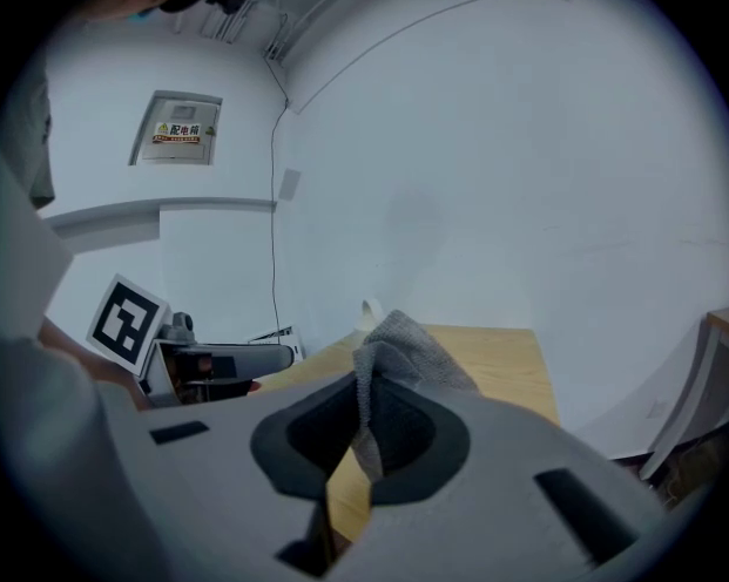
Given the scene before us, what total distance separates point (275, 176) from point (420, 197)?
36.38 inches

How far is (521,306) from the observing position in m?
0.425

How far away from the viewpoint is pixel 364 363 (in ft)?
0.322

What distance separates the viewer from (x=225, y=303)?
2.667 ft

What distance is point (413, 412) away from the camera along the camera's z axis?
0.064 m

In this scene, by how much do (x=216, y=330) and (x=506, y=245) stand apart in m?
1.295

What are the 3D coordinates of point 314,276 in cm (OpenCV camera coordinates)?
(-30.2, -8.7, 103.0)

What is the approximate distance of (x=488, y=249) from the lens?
18.06 inches

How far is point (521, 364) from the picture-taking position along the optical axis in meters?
0.298

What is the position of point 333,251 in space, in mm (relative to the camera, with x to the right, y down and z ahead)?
(-156, -201, 881)

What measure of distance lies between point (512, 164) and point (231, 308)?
1.334 metres

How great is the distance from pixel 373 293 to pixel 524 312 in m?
0.564

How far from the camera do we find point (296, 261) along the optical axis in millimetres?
1123

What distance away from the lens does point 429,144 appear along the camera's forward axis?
0.482 metres

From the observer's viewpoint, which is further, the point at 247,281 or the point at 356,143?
the point at 247,281

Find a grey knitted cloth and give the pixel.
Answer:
[397, 352]

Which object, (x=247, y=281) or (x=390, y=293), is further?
(x=247, y=281)

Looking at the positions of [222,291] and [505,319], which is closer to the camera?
[505,319]
